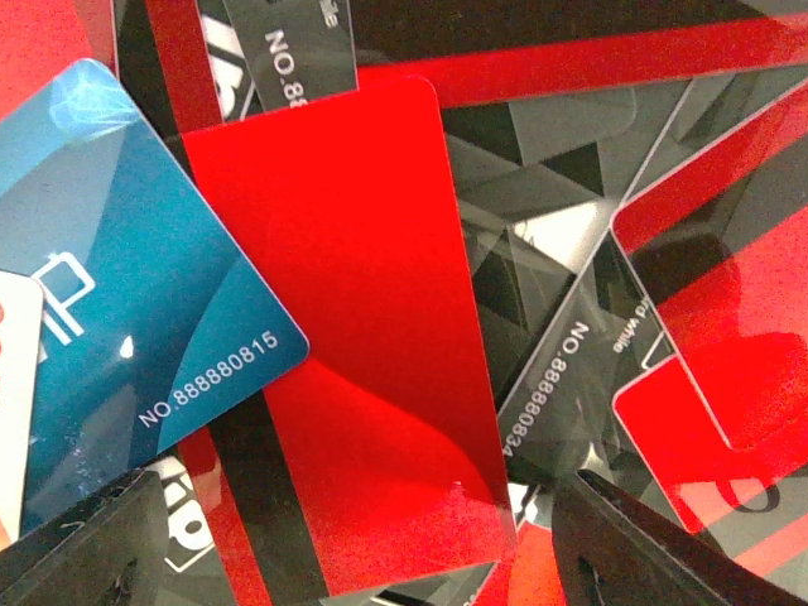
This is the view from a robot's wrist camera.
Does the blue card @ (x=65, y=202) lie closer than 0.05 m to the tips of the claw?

no

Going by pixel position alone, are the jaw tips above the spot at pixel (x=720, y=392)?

No.

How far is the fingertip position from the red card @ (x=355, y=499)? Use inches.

I estimate 0.1 in.

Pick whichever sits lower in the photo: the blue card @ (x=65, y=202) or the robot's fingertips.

The robot's fingertips are lower in the photo.

